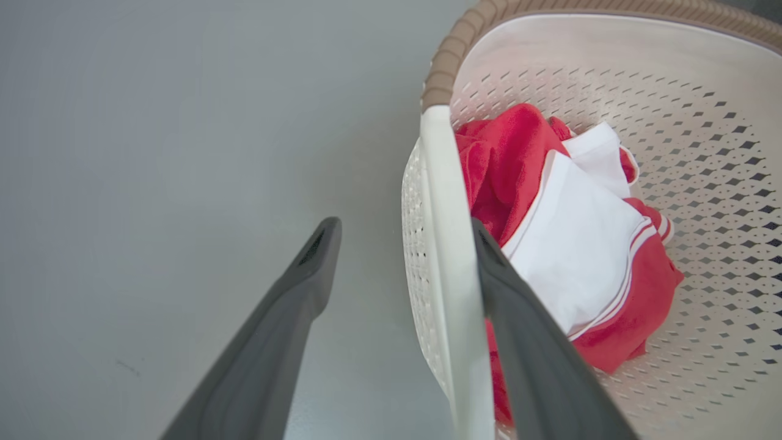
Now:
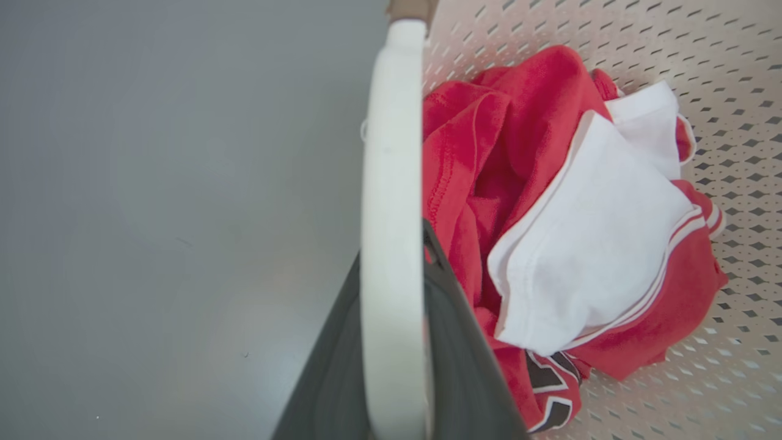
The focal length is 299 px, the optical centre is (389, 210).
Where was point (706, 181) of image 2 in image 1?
[653, 197]
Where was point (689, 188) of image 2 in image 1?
[639, 204]
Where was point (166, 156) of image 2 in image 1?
[194, 205]
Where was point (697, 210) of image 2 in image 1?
[648, 220]
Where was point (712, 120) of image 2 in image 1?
[649, 148]
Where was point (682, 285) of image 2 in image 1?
[647, 283]
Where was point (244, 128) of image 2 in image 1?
[264, 177]
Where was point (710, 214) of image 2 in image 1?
[660, 224]
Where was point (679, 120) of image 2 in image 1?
[622, 150]
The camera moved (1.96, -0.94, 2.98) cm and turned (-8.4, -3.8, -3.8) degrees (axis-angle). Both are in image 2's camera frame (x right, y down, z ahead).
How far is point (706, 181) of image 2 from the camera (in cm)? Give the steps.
Match in image 1: (653, 197)
Lens distortion: too large to triangulate
Estimated depth ≈ 20.2 cm
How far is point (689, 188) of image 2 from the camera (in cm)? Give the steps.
Match in image 1: (639, 204)
Lens distortion: too large to triangulate
Estimated depth ≈ 18.3 cm
